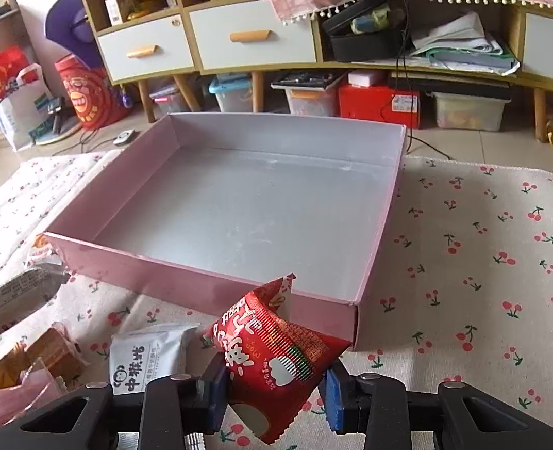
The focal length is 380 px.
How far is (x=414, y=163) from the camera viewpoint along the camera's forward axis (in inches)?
13.31

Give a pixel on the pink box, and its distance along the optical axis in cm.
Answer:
[223, 221], 31.5 cm

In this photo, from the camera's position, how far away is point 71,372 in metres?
0.215

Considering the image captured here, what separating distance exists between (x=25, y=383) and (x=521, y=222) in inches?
14.53

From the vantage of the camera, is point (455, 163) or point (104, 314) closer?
point (104, 314)

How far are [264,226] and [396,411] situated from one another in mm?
237

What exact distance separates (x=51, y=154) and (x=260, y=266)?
1.527 metres

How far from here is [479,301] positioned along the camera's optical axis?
21.9 centimetres

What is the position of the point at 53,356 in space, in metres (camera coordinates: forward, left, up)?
(0.208, 0.145, -0.081)

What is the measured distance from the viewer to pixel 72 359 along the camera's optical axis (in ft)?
0.701

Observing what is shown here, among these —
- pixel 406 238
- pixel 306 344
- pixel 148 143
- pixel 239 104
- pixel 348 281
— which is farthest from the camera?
pixel 239 104

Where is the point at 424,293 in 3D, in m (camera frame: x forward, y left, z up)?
(0.232, -0.095, -0.042)

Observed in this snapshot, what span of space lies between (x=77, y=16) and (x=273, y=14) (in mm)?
788

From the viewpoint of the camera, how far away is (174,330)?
22.5cm

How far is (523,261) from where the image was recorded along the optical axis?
0.235 metres

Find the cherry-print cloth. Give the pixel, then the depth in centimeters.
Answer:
(506, 273), 23.1 centimeters

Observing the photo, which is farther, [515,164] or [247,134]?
[515,164]

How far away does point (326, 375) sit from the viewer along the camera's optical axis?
10.7 centimetres

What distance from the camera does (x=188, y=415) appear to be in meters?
0.084

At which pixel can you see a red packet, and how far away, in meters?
(274, 350), 0.110 meters
